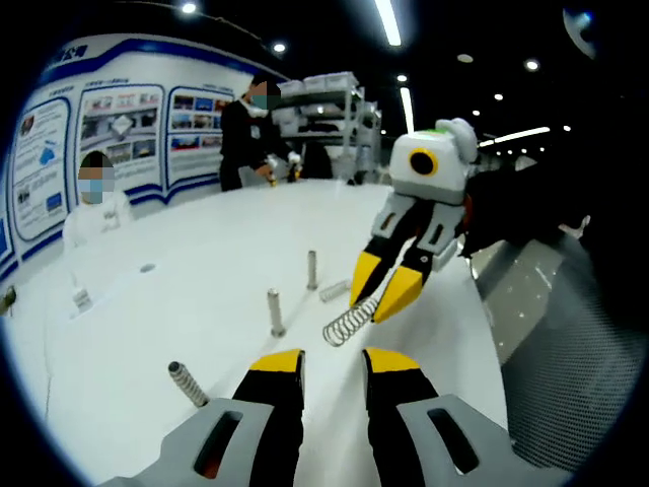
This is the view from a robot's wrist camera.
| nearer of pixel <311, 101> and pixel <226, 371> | Pixel <226, 371> |
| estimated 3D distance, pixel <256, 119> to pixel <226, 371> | 1.5 m |
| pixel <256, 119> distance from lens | 1.2 m |
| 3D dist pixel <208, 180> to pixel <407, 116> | 4.9 m |
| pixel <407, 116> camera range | 4.5 m |
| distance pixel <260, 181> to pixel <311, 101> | 1.8 m |
